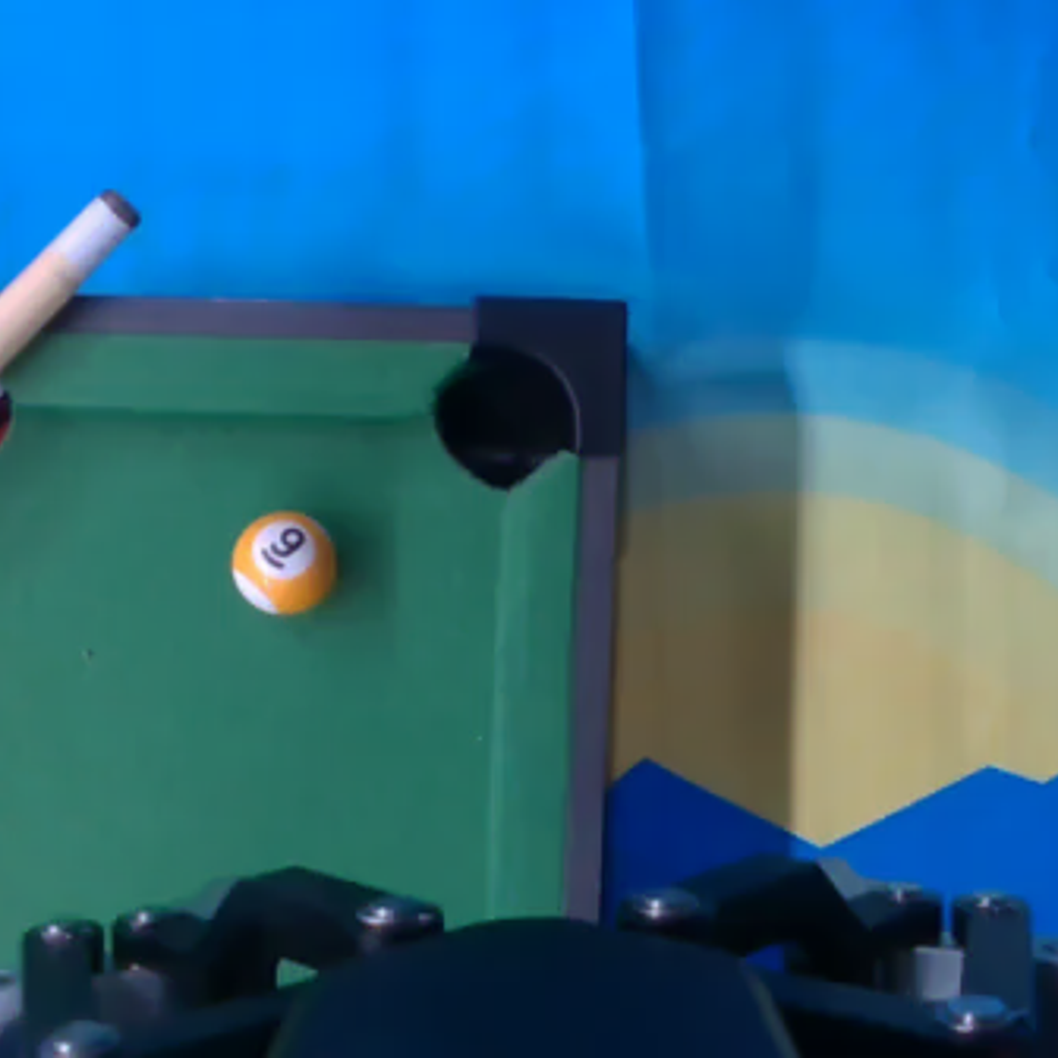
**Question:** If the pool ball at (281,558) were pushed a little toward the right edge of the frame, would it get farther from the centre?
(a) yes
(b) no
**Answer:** b

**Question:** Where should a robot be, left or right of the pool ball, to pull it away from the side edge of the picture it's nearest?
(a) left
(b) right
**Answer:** b

